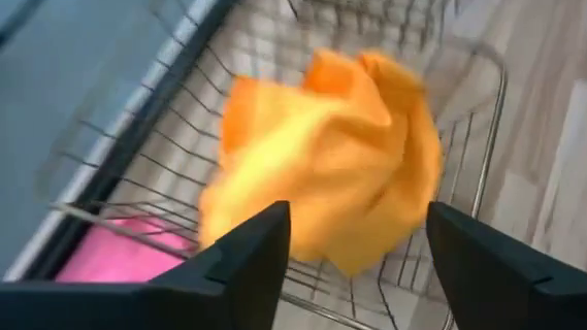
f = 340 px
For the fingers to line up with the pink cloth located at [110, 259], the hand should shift 21.9 centimetres left.
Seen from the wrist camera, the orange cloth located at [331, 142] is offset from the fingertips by 1.1 centimetres left.
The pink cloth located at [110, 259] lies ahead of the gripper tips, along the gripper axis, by 16.3 centimetres.
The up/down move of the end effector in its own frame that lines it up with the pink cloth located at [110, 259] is 13.8 centimetres down.
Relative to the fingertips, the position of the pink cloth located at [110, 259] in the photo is lower.
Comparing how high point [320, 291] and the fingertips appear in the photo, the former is lower.
